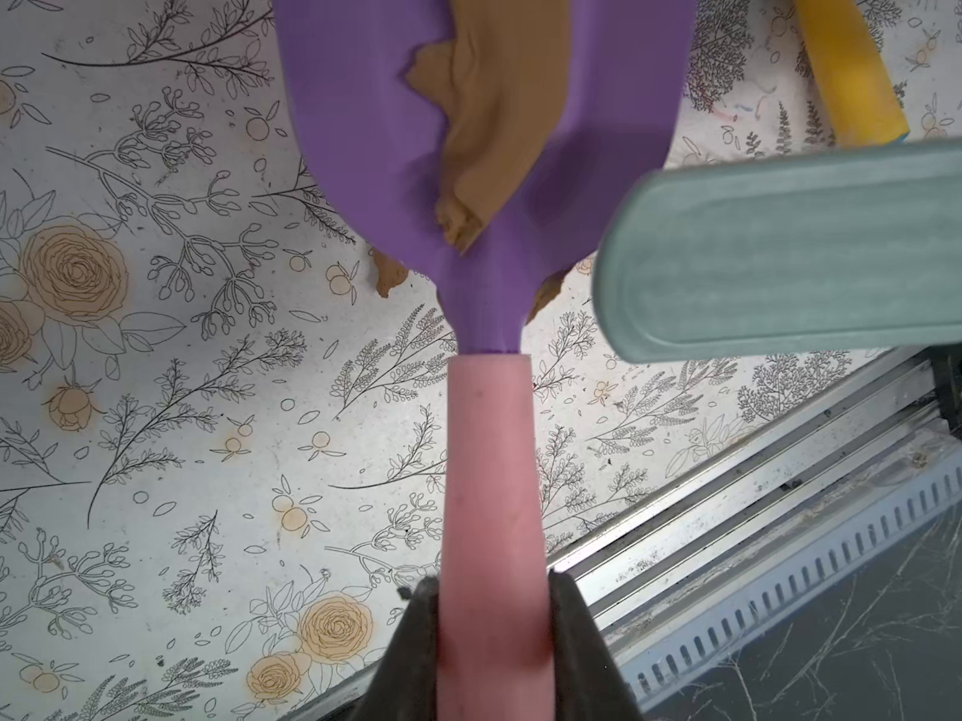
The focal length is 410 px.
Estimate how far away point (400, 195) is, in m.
0.078
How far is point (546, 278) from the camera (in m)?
0.085
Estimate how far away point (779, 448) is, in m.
0.263
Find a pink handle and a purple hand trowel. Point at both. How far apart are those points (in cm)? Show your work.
Pink handle: pixel (497, 669), depth ≈ 7.1 cm
Purple hand trowel: pixel (369, 131), depth ≈ 7.4 cm
Offset across the image ≈ 9.3 cm
Depth offset = 7.4 - 7.1 = 0.3 cm
Straight-line distance = sqrt(offset across the image^2 + depth offset^2) = sqrt(9.3^2 + 0.3^2) = 9.3 cm
